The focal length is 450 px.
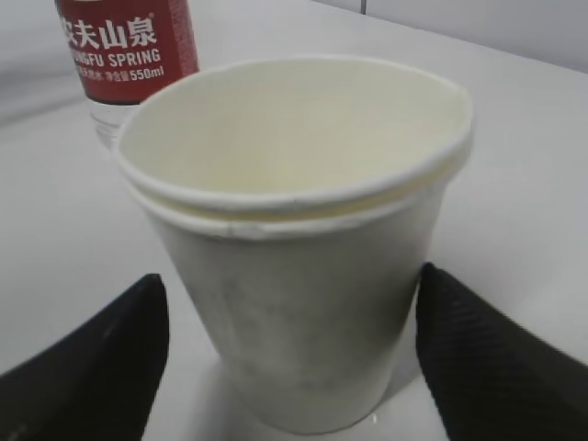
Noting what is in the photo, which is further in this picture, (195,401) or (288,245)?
(195,401)

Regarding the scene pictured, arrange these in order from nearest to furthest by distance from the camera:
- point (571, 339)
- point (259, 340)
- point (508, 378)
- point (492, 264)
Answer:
point (508, 378), point (259, 340), point (571, 339), point (492, 264)

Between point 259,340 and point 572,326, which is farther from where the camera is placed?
point 572,326

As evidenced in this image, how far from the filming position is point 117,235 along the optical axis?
0.209 m

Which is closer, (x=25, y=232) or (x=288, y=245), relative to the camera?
(x=288, y=245)

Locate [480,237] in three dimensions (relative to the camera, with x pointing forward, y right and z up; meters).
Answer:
(0.195, 0.079, -0.015)

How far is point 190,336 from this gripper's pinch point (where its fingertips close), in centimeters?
5.9

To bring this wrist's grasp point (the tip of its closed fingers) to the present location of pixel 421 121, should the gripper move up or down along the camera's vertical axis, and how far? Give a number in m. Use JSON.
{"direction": "up", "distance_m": 0.046}

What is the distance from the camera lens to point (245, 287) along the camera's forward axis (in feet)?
0.277

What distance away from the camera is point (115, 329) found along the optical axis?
8.9 cm

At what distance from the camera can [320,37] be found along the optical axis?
415 mm

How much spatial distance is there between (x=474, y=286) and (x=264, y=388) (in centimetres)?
9.7

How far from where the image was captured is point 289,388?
0.112m

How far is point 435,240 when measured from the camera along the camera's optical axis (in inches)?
7.69

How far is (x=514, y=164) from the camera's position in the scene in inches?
9.40

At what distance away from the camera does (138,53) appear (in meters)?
0.214

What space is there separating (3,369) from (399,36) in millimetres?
380

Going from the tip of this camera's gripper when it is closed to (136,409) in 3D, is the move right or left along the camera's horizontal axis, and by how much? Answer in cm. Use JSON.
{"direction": "left", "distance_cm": 3.3}

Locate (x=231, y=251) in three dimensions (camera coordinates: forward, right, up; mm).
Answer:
(78, -11, -8)

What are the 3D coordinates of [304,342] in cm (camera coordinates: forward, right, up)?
(9.7, 0.2, -3.0)

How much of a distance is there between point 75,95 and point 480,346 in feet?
1.108

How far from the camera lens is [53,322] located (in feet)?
0.558

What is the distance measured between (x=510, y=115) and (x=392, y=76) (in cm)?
20.1

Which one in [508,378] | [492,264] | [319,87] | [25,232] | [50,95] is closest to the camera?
[508,378]

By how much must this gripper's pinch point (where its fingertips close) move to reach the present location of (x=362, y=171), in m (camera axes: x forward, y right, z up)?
(0.006, 0.020, 0.035)

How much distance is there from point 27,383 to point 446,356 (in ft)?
0.268
